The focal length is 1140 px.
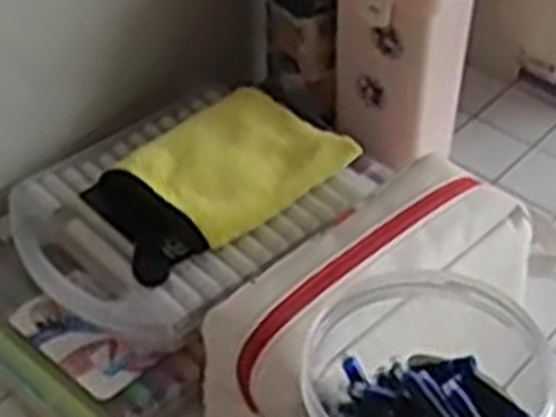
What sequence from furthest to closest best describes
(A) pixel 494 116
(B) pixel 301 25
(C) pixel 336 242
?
(A) pixel 494 116 → (B) pixel 301 25 → (C) pixel 336 242

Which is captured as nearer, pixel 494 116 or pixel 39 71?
pixel 39 71

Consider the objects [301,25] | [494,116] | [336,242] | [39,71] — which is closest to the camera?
[336,242]

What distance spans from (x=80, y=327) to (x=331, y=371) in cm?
16.3

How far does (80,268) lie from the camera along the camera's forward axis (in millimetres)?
633

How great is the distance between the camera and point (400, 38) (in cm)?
66.4

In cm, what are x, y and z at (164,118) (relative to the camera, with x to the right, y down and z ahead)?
(-7.0, -5.6, 71.2)

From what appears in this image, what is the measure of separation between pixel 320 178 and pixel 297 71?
0.117 meters

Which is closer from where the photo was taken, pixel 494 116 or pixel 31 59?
pixel 31 59

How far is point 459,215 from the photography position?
1.966 feet

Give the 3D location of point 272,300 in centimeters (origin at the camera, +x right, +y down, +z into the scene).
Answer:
(-0.2, 4.5, 55.8)

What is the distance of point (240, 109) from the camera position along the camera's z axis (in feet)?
2.234

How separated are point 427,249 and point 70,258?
0.198m

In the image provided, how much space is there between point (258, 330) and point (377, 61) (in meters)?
0.217

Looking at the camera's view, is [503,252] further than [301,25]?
No

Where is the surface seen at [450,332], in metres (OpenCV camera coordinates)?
(0.085, 0.061, 0.559)

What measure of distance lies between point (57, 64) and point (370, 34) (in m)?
0.183

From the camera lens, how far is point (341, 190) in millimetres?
664

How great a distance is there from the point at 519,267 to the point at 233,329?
17.0 cm

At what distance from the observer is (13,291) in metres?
0.637

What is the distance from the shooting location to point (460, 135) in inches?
30.64

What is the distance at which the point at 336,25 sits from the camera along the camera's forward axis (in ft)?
2.315

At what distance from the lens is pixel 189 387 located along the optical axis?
1.976 feet
